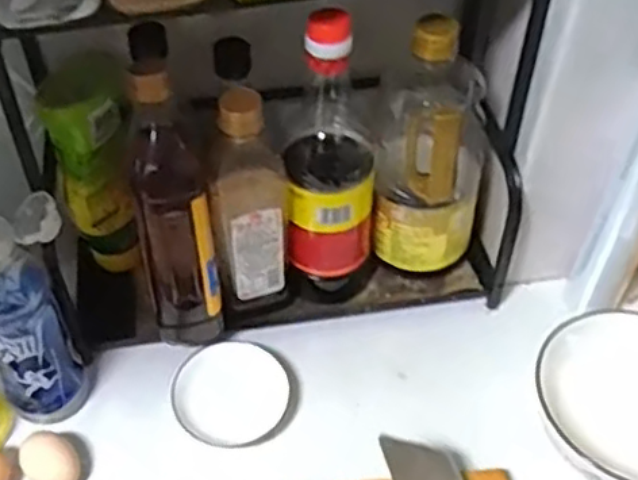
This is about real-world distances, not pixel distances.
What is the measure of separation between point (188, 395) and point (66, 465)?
0.12 metres

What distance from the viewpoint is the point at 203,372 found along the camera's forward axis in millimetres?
707

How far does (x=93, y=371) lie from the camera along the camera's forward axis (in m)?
0.72

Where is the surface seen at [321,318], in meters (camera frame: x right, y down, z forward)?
(0.001, 0.072, 0.754)

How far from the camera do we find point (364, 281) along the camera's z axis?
2.547 ft

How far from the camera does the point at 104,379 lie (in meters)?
0.72

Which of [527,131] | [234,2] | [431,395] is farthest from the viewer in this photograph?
[431,395]

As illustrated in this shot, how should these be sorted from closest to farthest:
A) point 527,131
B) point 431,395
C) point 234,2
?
1. point 234,2
2. point 527,131
3. point 431,395

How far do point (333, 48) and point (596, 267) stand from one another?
1.036ft

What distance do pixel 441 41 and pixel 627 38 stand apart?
129 millimetres

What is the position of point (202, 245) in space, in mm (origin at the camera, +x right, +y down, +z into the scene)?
(-97, 4, 657)

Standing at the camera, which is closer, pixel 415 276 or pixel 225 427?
pixel 225 427

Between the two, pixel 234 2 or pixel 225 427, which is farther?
pixel 225 427

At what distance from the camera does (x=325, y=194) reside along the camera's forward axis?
0.67m

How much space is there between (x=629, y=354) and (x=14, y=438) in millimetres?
513

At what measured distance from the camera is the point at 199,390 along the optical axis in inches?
27.52

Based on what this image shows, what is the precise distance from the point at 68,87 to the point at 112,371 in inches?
10.18

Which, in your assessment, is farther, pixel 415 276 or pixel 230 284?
pixel 415 276

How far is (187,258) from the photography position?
2.152 ft

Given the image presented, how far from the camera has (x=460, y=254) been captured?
78.2 centimetres

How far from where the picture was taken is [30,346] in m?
0.61

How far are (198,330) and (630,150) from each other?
0.39 metres

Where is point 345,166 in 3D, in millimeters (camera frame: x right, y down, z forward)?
(21, -60, 659)
